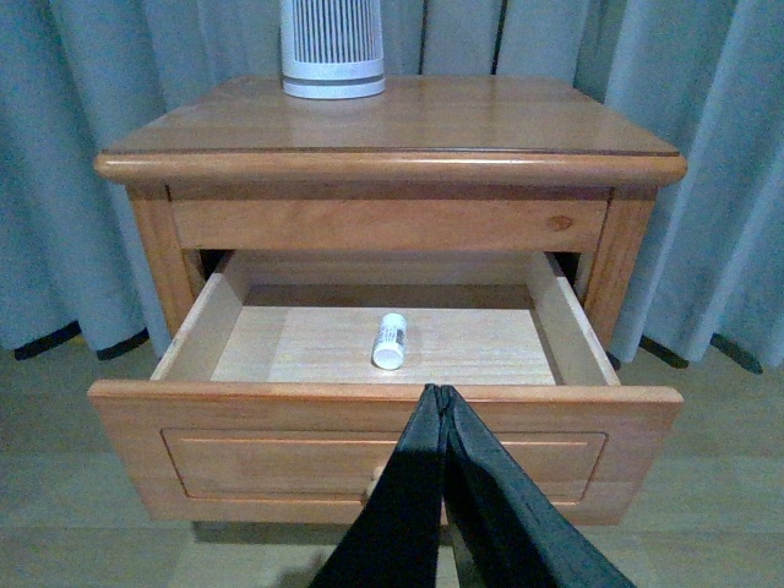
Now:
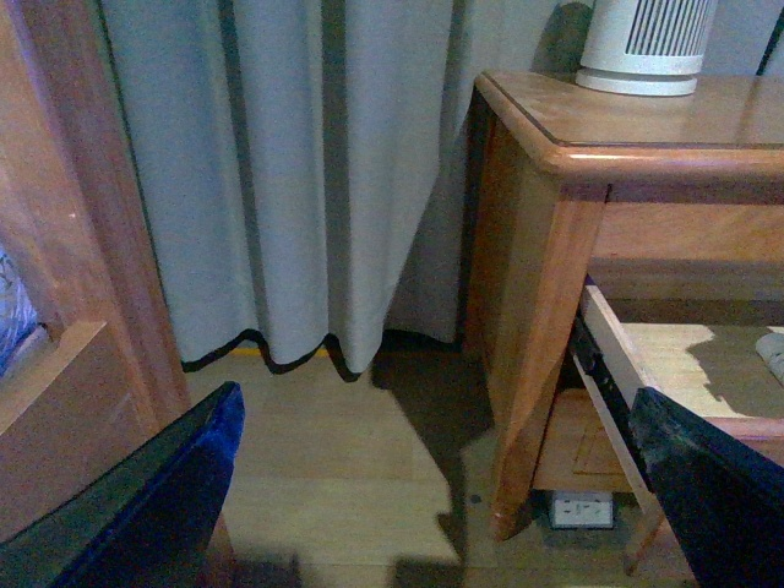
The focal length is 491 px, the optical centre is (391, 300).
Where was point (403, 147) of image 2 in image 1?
hidden
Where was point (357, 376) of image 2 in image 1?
hidden
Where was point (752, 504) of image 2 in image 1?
on the gripper
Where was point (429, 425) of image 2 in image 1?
hidden
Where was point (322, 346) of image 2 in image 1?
hidden
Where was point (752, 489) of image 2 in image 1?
on the gripper
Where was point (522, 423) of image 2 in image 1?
hidden
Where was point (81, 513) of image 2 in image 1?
on the gripper
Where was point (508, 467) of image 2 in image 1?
hidden
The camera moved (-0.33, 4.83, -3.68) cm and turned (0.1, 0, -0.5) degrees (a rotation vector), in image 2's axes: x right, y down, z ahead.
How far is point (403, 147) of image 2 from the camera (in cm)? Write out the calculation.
In image 1: hidden, so can't triangulate
Depth by eye ~ 70.8 cm
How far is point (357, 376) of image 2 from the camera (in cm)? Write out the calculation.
In image 1: hidden, so can't triangulate
Depth by eye ~ 88.2 cm
